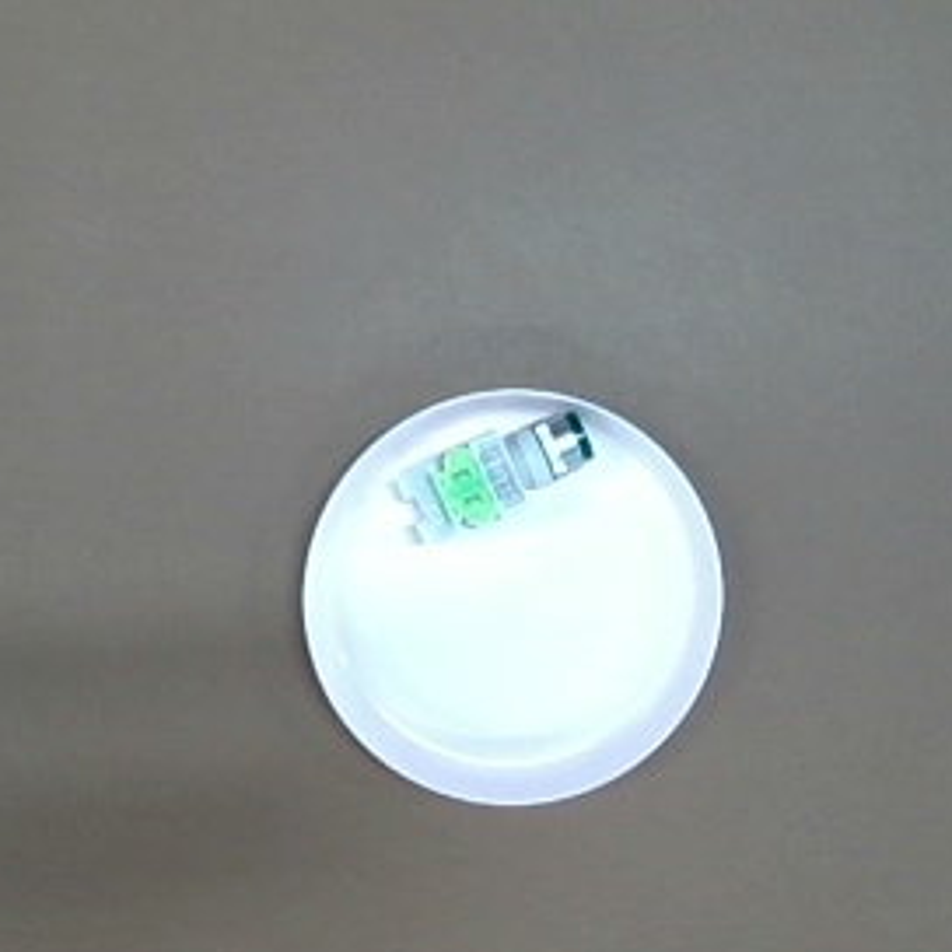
How wide is the pink plate, so I know how far to open the claw?
[A] 10 centimeters [B] 19 centimeters
B
dist the green-centred switch @ (488, 481) to the pink plate @ (516, 736)?
[A] 12 centimeters [B] 54 centimeters [C] 6 centimeters [D] 25 centimeters
A
